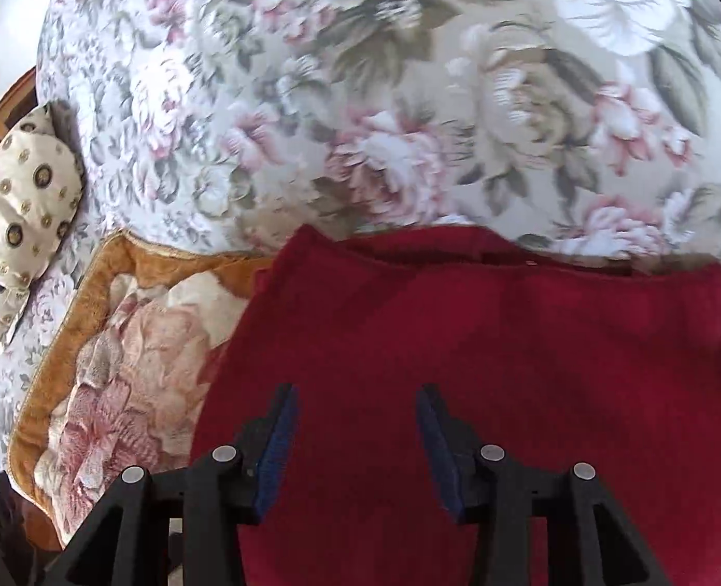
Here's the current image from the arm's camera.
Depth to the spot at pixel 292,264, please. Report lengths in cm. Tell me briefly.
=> Depth: 20.3 centimetres.
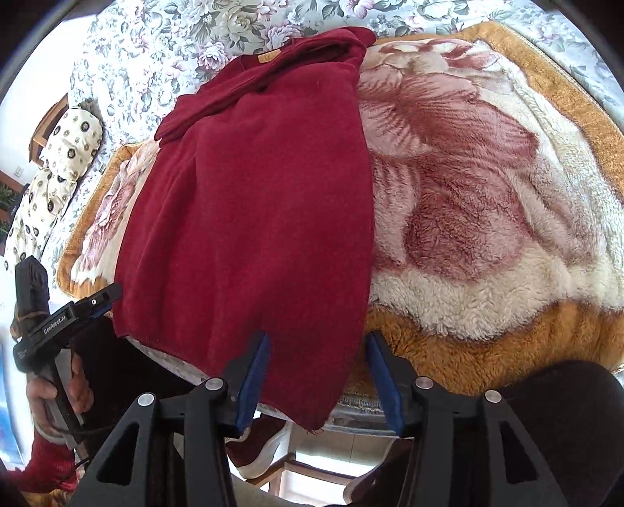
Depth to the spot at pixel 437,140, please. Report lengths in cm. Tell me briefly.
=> Depth: 11.9 centimetres.
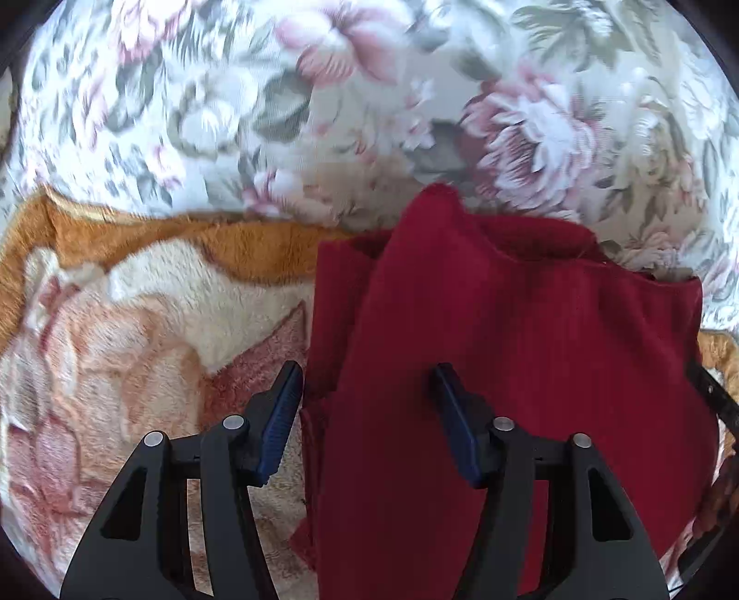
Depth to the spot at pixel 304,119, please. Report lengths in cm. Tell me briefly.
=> Depth: 12.2 centimetres.
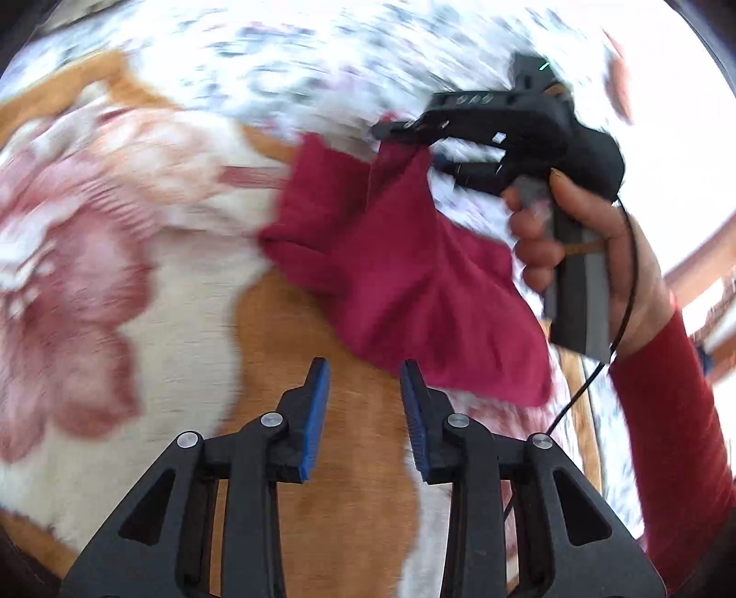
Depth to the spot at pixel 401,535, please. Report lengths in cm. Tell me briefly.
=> Depth: 13.8 centimetres.
